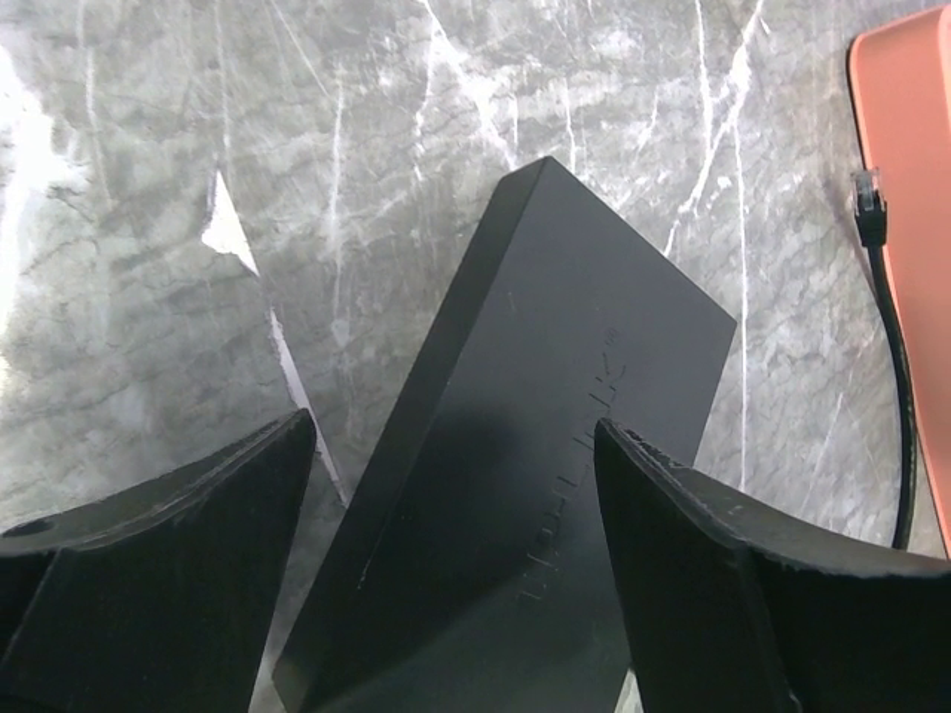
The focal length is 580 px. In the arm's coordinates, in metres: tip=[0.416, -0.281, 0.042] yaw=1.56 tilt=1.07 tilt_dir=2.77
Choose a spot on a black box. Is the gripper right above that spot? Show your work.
Black box: at (464, 590)
Spot straight below the gripper: (450, 429)
Gap right in the image: about 0.004 m
Gap up in the image: about -0.041 m
Image right, in the arm's axes = (cos(yaw), sin(yaw)) = (cos(1.56), sin(1.56)) = (0.011, 1.000)
Image up, in the arm's axes = (-sin(yaw), cos(yaw)) = (-1.000, 0.011)
Move = gap right * image right + gap up * image up = 0.004 * (0.011, 1.000) + (-0.041) * (-1.000, 0.011) = (0.041, 0.004) m
Target = tip + move = (0.416, -0.281) + (0.041, 0.004) = (0.457, -0.277) m
Distance to move = sqrt(0.041^2 + 0.004^2) = 0.041 m
Lined up (within 0.02 m)? 0.041 >= 0.02, so no
